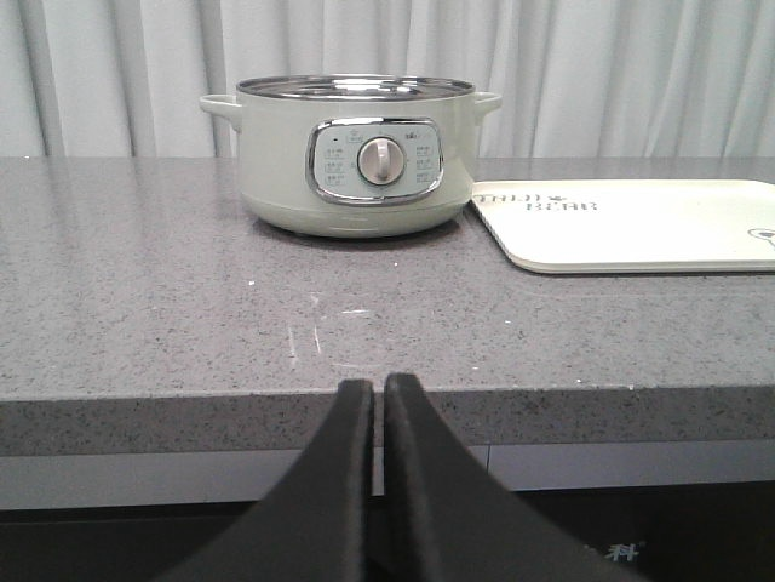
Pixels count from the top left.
How wide is the knob where the fingers would close on it? Roughly is fine. Answer in a sentence.
The width across the knob works out to 4 centimetres.
Need the farther of the knob and the cream-white tray from the camera. Answer in a sentence.
Comparing how far the knob and the cream-white tray are from the camera, the farther is the cream-white tray.
What's the distance between the knob at (380, 157) and the cream-white tray at (555, 224)? Roughly is fine. Answer in a sentence.
The cream-white tray at (555, 224) lies at a distance from the knob at (380, 157) of about 21 centimetres.
